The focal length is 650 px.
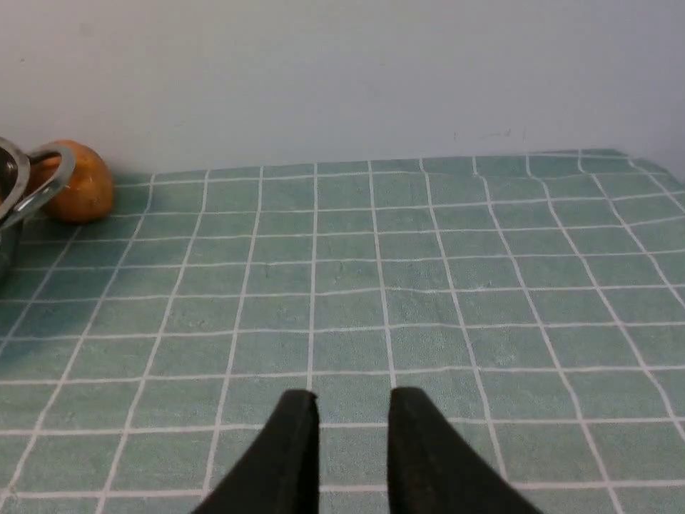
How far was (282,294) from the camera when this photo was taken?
0.437 m

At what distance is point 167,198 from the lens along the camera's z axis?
0.560 metres

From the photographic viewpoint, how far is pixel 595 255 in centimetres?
46.4

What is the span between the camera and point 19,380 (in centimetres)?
37.3

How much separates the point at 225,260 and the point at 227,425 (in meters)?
0.166

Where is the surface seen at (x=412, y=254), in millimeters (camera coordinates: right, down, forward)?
(51, -2, 474)

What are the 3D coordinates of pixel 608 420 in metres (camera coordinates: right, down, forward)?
(0.135, 0.083, 0.332)

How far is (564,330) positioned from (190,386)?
0.224 metres

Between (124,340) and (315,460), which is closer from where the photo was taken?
(315,460)

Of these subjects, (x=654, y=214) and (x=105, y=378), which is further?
(x=654, y=214)

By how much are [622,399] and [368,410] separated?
0.439 ft

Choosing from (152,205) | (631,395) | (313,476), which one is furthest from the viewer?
(152,205)

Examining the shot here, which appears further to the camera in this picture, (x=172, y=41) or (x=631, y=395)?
(x=172, y=41)

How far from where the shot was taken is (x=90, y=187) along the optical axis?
0.500 metres

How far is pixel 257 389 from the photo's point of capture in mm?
360

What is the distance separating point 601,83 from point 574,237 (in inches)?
6.38

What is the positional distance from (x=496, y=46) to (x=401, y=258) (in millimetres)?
208

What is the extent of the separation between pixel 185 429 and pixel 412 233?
238mm

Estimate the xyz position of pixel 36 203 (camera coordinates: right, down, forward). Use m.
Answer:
(-0.192, -0.033, 0.406)

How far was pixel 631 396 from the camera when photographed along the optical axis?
0.346 m

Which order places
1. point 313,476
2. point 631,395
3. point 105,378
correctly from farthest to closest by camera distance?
1. point 105,378
2. point 631,395
3. point 313,476

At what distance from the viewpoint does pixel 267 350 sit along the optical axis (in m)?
0.388

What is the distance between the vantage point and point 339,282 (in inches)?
17.58
